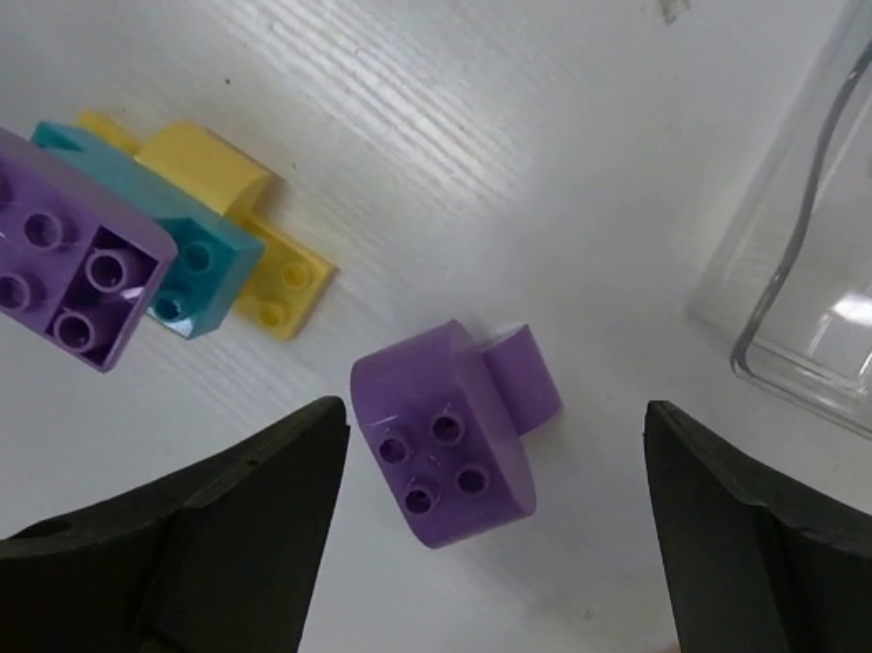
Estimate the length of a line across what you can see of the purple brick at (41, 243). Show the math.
True size ≈ 3.5 cm
Edge pixels: (2, 310), (82, 174)
Size in the image = √((82 − 2)² + (310 − 174)²) = 158 px
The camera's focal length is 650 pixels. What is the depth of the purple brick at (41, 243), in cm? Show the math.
Distance = focal length × true size ÷ size in the image = 650 × 3.5 ÷ 158 = 14.4 cm
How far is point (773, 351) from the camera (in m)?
0.23
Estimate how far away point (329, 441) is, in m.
0.14
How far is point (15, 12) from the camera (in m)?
0.21
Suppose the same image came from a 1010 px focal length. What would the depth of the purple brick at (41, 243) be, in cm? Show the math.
Distance = focal length × true size ÷ size in the image = 1010 × 3.5 ÷ 158 = 22.4 cm
